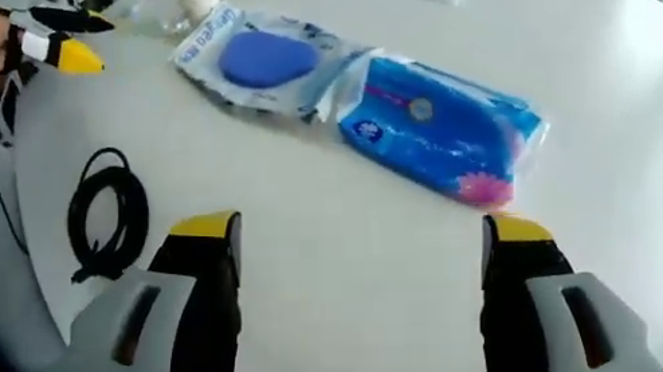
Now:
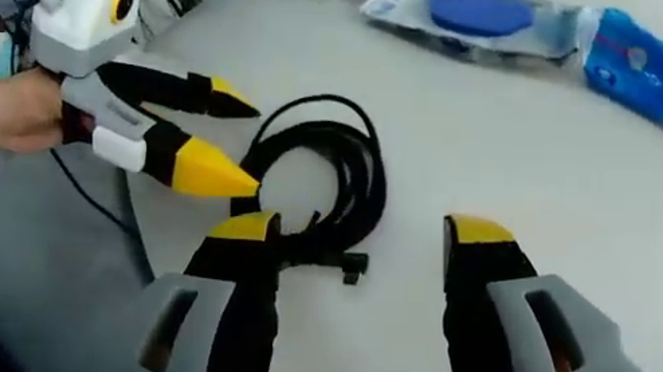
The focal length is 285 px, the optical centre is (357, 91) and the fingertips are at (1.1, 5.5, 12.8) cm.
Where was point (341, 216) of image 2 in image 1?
[115, 241]
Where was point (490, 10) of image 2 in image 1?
[273, 56]
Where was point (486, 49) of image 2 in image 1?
[242, 104]
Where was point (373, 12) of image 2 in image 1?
[180, 60]
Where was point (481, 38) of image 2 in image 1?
[247, 91]
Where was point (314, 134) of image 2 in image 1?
[109, 176]
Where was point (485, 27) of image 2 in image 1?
[256, 78]
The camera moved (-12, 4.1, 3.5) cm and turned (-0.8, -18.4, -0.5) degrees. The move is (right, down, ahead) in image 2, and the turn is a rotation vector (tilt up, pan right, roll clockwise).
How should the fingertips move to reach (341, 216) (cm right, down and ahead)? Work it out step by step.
Same point in image 1: (115, 241)
Lens distortion: too large to triangulate
Depth ≈ 14.5 cm
Right of the camera ≈ -0.9 cm
Down from the camera ≈ 6.9 cm
From the fingertips = (right, down, depth) − fingertips = (-0.9, 6.9, 14.5) − (1.1, 5.5, 12.8) = (-2.0, 1.4, 1.7) cm
Between the fingers? no
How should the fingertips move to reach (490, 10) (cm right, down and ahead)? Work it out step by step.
Same point in image 1: (273, 56)
Lens distortion: too large to triangulate
Depth ≈ 24.1 cm
Right of the camera ≈ 12.6 cm
Down from the camera ≈ -7.7 cm
From the fingertips = (right, down, depth) − fingertips = (12.6, -7.7, 24.1) − (1.1, 5.5, 12.8) = (11.5, -13.2, 11.3) cm
Between the fingers? no
